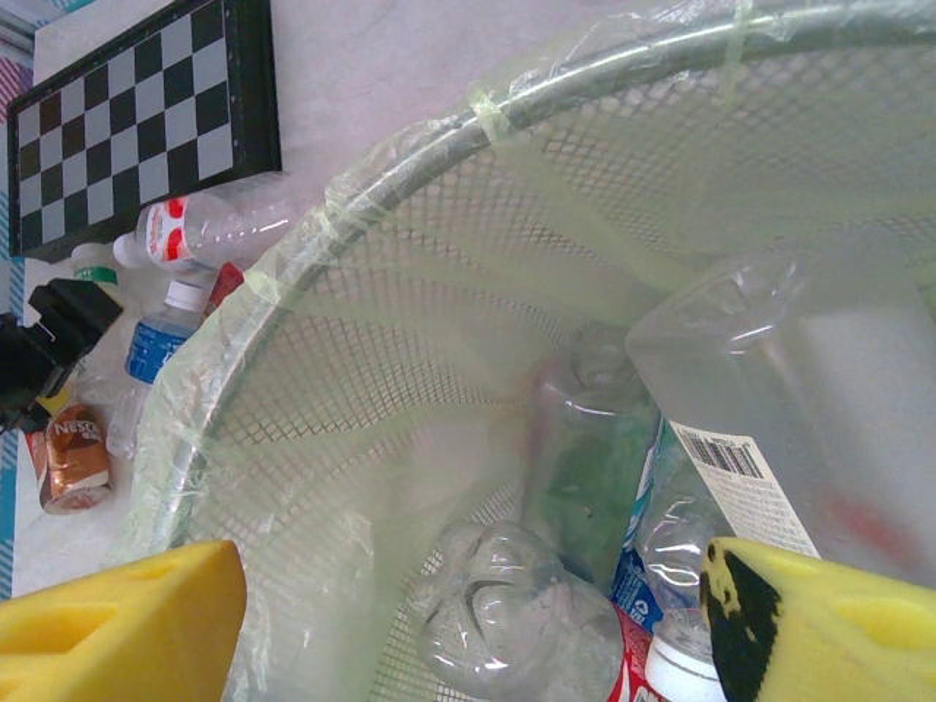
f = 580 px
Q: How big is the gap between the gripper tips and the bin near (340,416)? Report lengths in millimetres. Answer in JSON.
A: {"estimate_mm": 82}
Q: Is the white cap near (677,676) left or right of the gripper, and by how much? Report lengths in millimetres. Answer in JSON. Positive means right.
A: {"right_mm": 75}
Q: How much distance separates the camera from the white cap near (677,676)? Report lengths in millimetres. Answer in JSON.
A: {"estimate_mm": 203}
